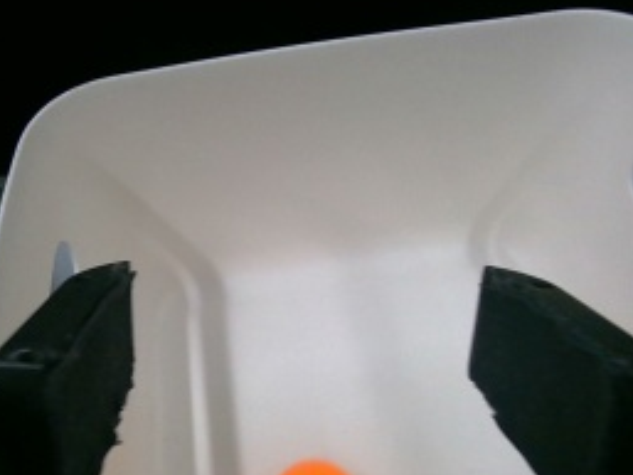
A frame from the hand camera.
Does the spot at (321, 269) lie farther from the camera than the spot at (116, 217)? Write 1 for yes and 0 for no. 1
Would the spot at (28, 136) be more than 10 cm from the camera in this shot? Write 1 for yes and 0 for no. 1
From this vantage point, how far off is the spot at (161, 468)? 25.4 cm
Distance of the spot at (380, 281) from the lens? 32.7 cm
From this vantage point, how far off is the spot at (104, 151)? 23.3 cm
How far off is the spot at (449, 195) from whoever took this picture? 31.6 cm
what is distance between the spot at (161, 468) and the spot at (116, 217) 12.7 cm
